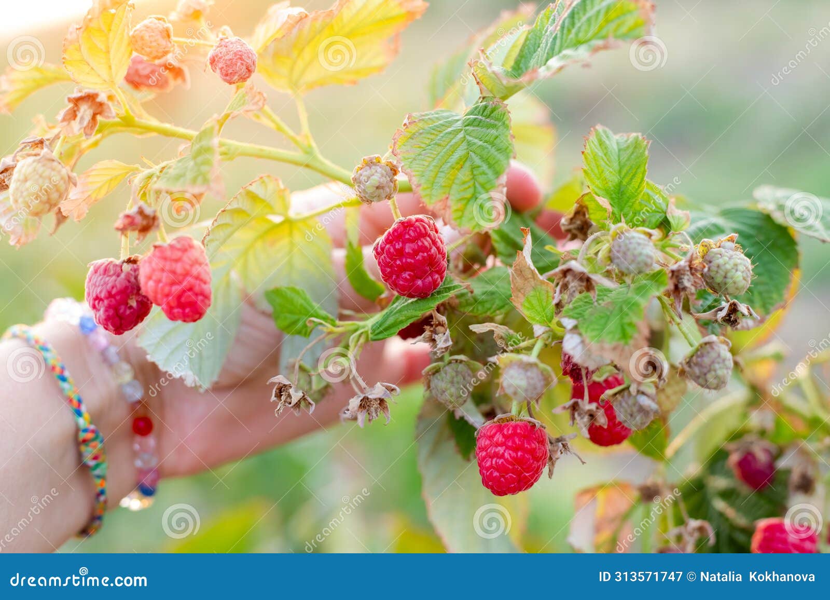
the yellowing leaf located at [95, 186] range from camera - 28.4 cm.
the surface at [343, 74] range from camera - 33.6 cm.
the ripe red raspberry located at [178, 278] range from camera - 25.5 cm.
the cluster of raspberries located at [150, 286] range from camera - 25.5 cm.
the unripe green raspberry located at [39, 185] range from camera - 25.6 cm.
